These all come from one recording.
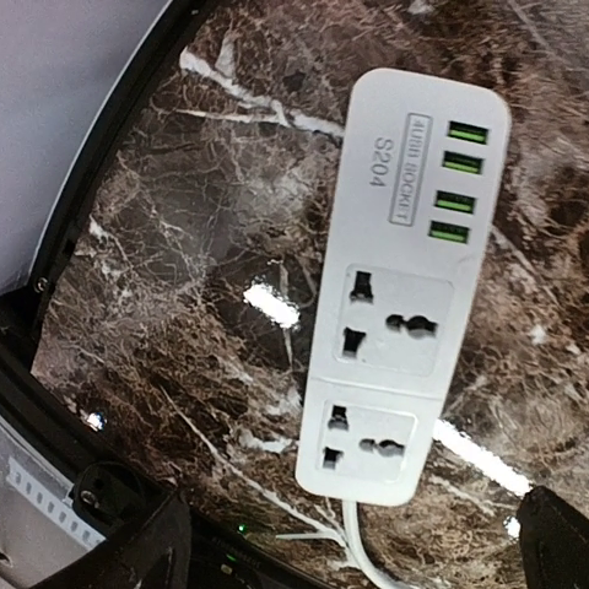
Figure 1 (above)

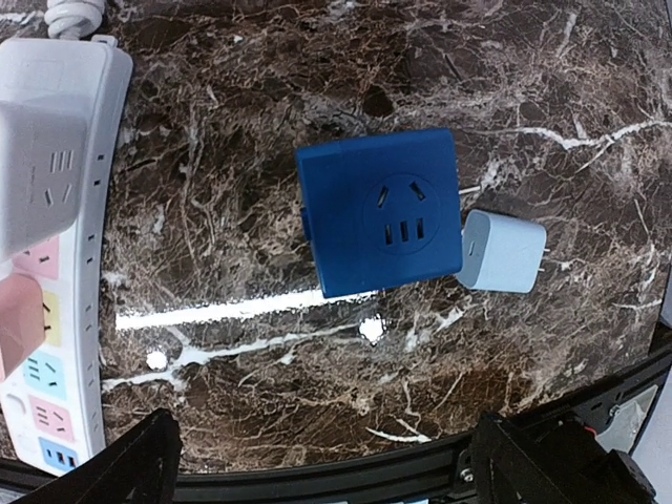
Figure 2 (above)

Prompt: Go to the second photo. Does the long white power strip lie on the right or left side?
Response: left

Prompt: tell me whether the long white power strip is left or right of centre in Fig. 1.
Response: right

